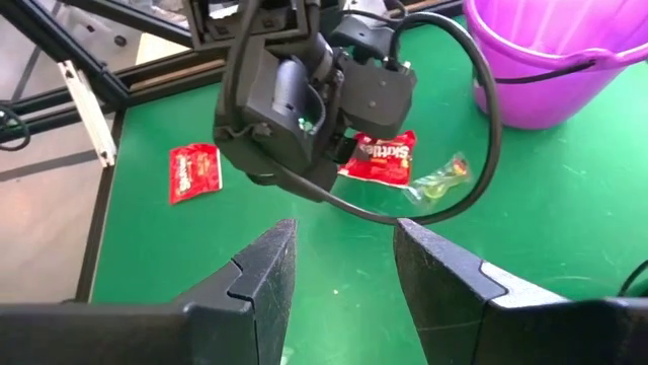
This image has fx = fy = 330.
**left or right to line up w/ the red candy at pixel <196, 178>?
A. right
B. left**
B

**How far does the arm still need to advance before the fingertips are even with the red candy at pixel <196, 178>?
A. 65 cm
B. 15 cm
C. 7 cm
D. 31 cm**
D

